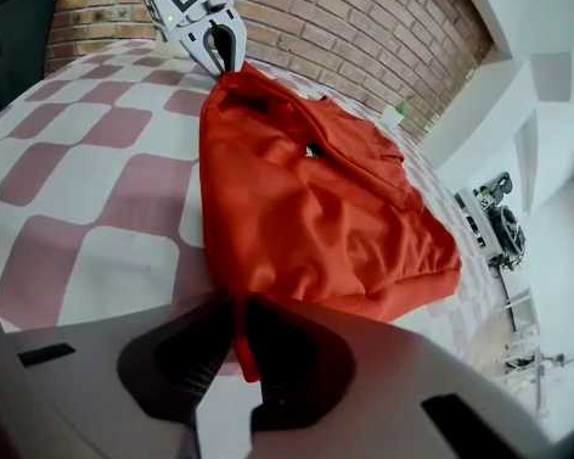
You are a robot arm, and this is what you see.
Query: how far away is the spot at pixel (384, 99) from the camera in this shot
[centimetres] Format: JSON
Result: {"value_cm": 65.7}
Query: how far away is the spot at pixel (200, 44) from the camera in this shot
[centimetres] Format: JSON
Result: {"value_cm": 14.9}
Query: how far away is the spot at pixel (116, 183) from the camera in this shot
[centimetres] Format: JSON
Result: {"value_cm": 10.5}
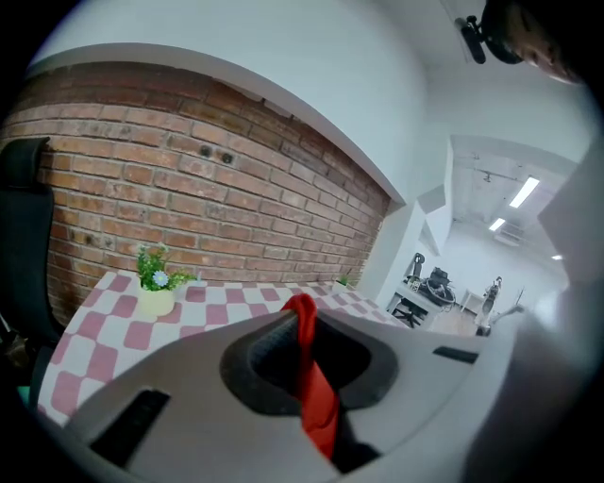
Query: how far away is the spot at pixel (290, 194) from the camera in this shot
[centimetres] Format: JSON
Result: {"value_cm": 54.9}
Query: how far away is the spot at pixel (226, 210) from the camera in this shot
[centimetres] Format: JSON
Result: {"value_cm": 44.3}
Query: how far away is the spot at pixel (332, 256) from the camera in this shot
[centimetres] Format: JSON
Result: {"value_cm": 80.8}
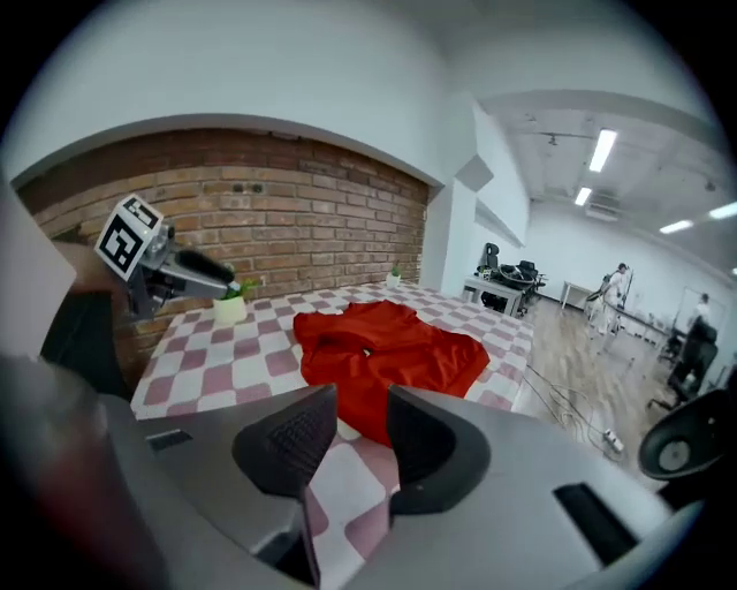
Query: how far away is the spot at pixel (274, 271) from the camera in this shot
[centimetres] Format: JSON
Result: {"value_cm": 66.8}
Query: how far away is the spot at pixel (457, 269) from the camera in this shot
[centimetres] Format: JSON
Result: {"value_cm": 122.7}
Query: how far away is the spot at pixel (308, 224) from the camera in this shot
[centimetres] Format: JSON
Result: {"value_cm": 68.9}
